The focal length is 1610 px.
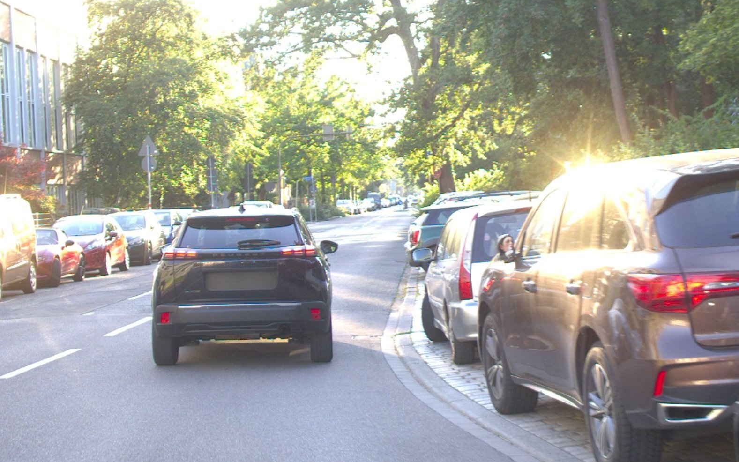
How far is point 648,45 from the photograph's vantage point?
116 feet

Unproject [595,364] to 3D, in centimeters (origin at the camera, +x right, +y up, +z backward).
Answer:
(126, -74, -894)

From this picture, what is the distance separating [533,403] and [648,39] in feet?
83.6

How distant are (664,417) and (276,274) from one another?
24.7 ft

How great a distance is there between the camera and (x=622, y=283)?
8090mm

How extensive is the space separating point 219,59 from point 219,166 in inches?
205

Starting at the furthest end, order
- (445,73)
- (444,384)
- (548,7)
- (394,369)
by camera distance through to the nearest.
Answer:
(445,73), (548,7), (394,369), (444,384)

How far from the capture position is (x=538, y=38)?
30.3m

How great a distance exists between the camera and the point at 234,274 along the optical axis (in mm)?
14981

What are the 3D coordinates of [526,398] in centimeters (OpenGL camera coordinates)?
(108, -114, -1099)

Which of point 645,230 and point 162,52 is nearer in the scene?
point 645,230

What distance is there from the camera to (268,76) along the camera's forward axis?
3020 inches

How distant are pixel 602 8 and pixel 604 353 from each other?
2598cm

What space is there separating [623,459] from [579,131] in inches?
1944

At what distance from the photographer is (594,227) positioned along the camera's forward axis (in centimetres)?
910

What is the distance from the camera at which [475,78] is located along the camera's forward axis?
74719 mm

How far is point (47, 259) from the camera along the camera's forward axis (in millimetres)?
31310

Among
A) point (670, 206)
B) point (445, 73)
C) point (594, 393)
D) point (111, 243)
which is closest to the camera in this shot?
point (670, 206)

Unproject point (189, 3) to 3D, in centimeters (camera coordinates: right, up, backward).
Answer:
(-831, 1040, -7391)

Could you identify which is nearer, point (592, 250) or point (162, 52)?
point (592, 250)

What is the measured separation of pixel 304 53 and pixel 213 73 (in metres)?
4.71

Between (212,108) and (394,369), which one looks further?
(212,108)

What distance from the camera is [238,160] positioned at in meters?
77.3
